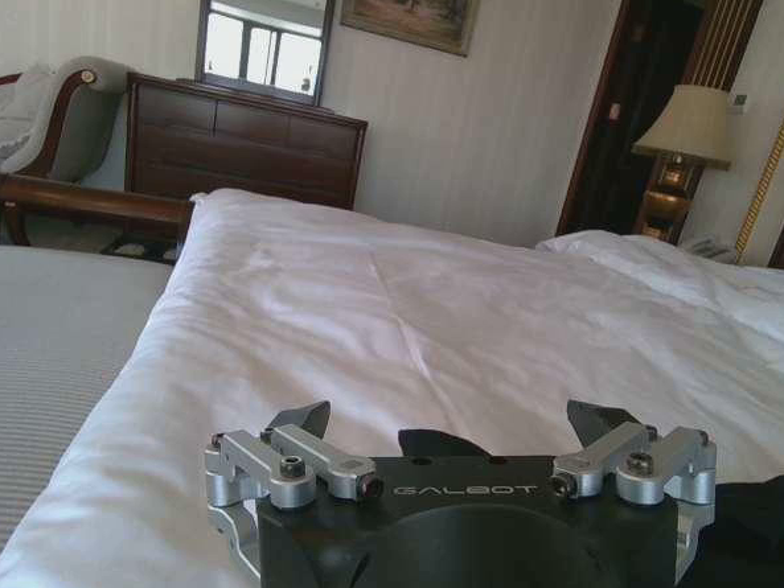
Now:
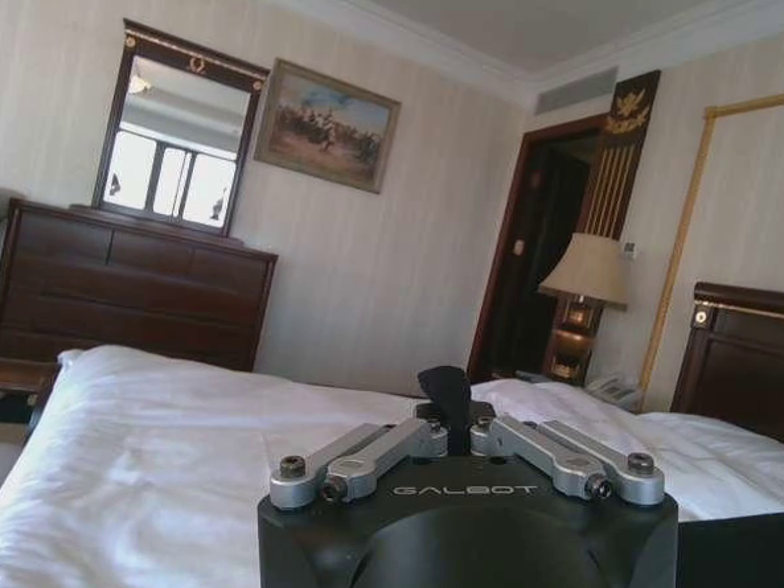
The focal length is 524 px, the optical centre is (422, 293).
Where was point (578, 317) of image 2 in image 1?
[674, 178]
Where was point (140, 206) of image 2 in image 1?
[236, 80]
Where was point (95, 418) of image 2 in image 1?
[230, 230]
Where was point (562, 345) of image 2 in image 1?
[655, 207]
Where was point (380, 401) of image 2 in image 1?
[468, 240]
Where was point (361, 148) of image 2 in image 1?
[448, 6]
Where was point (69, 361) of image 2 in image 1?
[200, 200]
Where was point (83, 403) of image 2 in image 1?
[218, 222]
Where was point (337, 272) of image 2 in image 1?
[425, 141]
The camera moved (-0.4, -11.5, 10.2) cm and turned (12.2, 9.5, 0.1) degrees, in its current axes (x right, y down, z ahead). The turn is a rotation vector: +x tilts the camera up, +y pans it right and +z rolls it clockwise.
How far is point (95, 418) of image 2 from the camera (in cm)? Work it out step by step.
Match in image 1: (230, 230)
Lens distortion: small
Without the rotation = (230, 230) rotated by (-12.2, -9.5, -0.1) degrees = (125, 342)
Disparity in y = 342 - 418 = -76 px
Pixels from centre = 342 - 293 = 49 px
Depth = (focal length * move down - pixels from centre * move ahead) / disparity = (524 * (-11.5) - 49 * 10.2) / (-76) = (-6026 - 499.8) / (-76) = -6525.8 / (-76) = 85.9 cm
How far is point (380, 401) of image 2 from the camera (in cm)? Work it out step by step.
Match in image 1: (468, 240)
Lens distortion: small
Without the rotation = (468, 240) rotated by (-12.2, -9.5, -0.1) degrees = (381, 352)
Disparity in y = 352 - 401 = -49 px
Pixels from centre = 352 - 293 = 59 px
Depth = (focal length * move down - pixels from centre * move ahead) / disparity = (524 * (-11.5) - 59 * 10.2) / (-49) = (-6026 - 601.8) / (-49) = -6627.8 / (-49) = 135.3 cm
